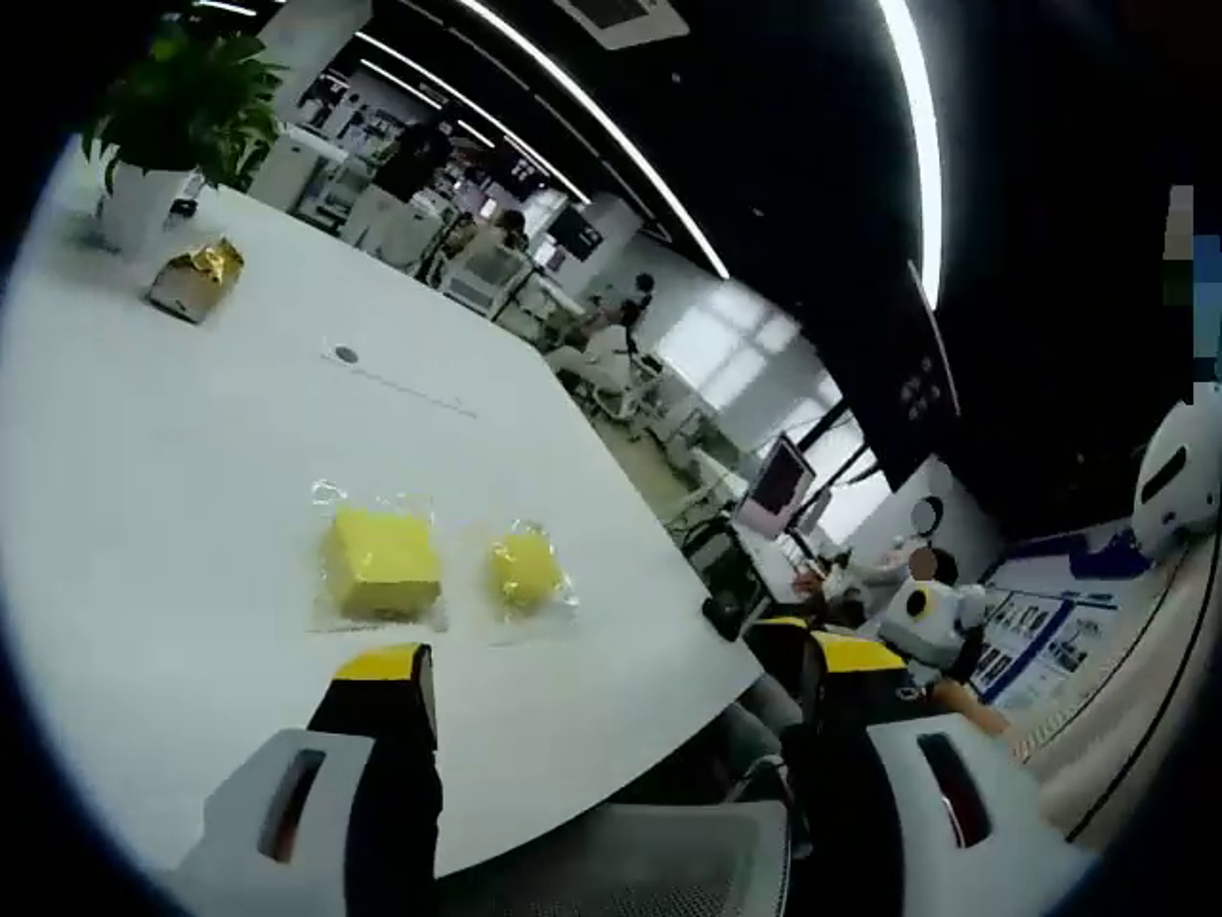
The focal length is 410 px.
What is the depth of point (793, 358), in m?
5.013
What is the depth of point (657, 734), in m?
0.376
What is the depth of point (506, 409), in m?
0.779
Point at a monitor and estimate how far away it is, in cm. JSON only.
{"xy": [783, 482], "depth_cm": 102.9}
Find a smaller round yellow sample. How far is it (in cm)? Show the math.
Pixel: (527, 574)
Opposite edges: (510, 533), (538, 603)
Apparent size = sqrt((538 - 510)^2 + (603 - 533)^2) = 75 px
Real size: about 8.0 cm
Distance from the camera = focal length * real size / apparent size = 410 * 8.0 / 75 = 43.7 cm
